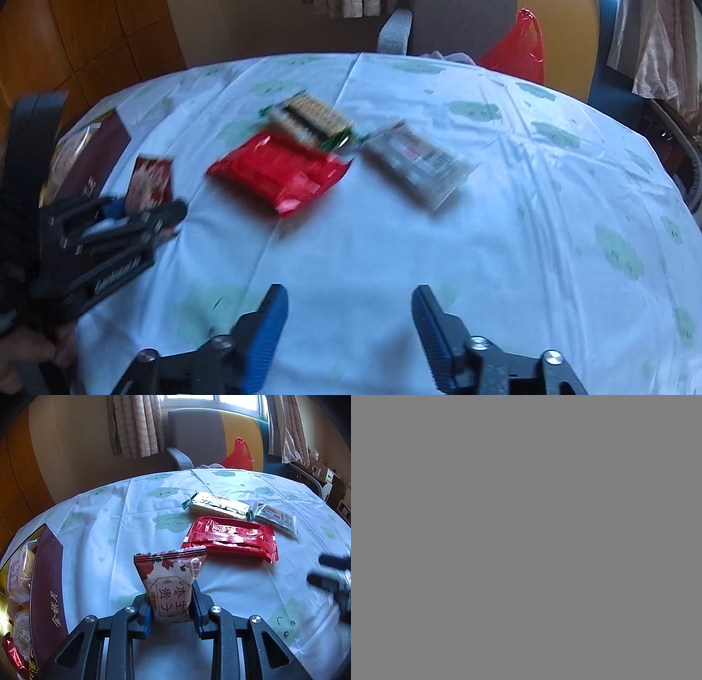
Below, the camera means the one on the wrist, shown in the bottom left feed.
> Camera distance of the white packet at (277,516)? Answer in cm. Format: JSON
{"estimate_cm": 16.7}
> Camera distance of the red plastic bag at (238,455)? Answer in cm. Format: JSON
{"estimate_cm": 49.4}
> Camera distance of the red packet at (230,538)? Answer in cm. Format: JSON
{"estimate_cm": 14.2}
> Camera distance of the red-and-white flowered snack packet at (170,581)? Answer in cm. Format: JSON
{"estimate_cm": 8.5}
> Camera distance of the spot at pixel (239,471)? Answer in cm. Format: JSON
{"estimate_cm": 32.7}
> Camera distance of the green-edged cracker packet at (217,503)? Answer in cm. Format: JSON
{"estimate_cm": 18.6}
